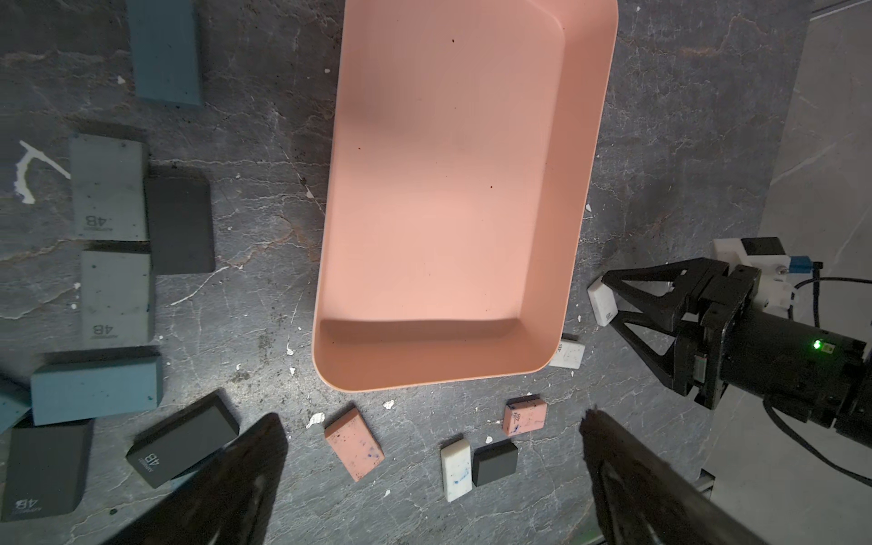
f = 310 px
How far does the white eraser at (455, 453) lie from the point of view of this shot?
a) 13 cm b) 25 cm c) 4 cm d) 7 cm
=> b)
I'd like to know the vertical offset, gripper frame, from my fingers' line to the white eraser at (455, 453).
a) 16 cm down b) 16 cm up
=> a)
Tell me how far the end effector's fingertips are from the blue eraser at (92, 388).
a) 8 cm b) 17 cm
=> b)
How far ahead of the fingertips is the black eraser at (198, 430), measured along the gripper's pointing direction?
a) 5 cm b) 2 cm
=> a)
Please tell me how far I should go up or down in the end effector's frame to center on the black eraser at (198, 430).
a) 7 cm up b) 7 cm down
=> b)
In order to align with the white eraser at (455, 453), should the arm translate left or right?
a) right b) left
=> a)
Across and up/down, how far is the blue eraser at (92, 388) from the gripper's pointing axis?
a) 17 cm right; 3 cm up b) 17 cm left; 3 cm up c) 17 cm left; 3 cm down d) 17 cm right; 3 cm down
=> c)
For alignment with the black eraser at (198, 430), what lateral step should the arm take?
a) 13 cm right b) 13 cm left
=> b)
